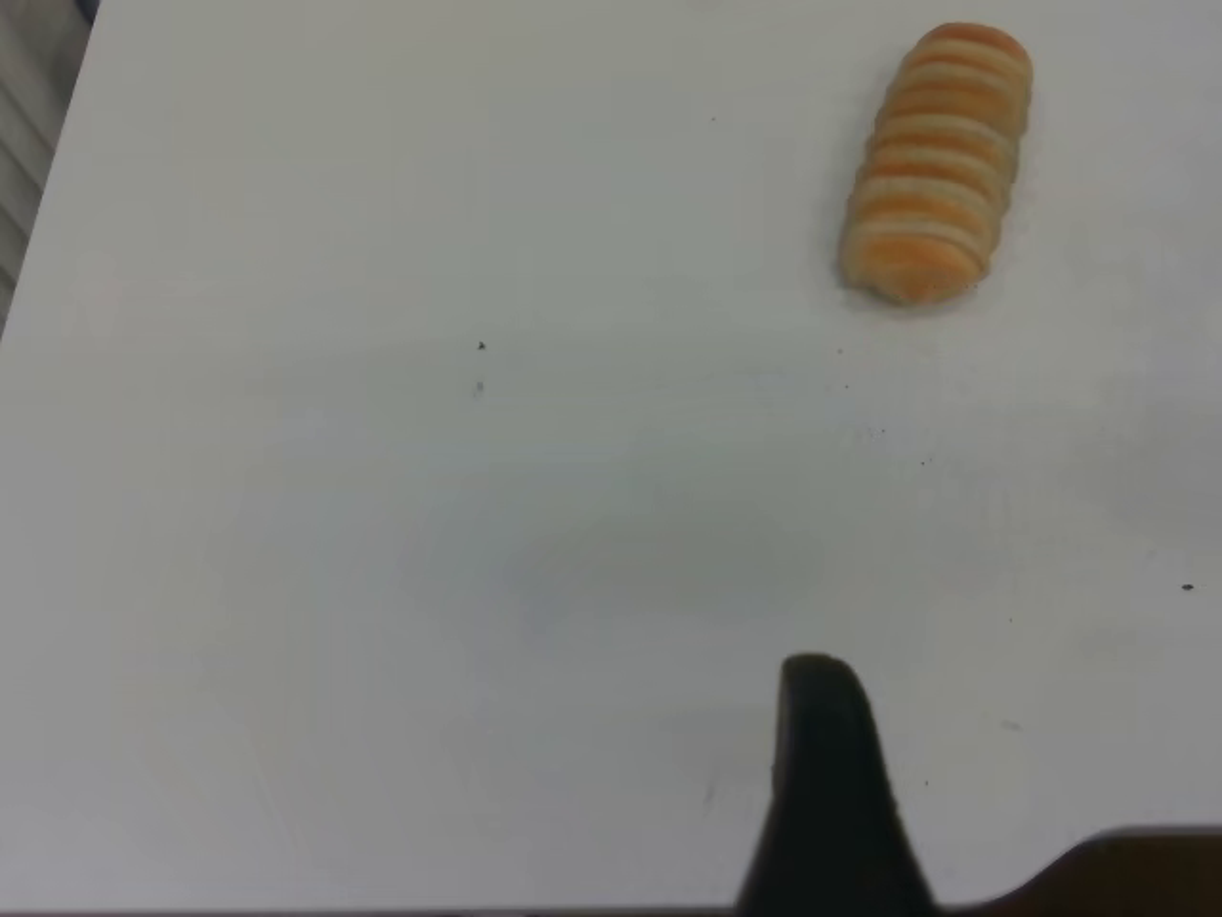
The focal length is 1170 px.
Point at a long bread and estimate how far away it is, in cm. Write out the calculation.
Pixel: (936, 161)
Endpoints: (866, 145), (1014, 184)
Size in the image = √((1014 − 866)² + (184 − 145)²) = 153 px
Physical size ≈ 6.6 cm
Distance from the camera = focal length × physical size / size in the image = 1170 × 6.6 / 153 = 50.5 cm
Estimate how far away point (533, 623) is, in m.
0.455
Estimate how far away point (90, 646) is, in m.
0.461
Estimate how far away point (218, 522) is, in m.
0.482
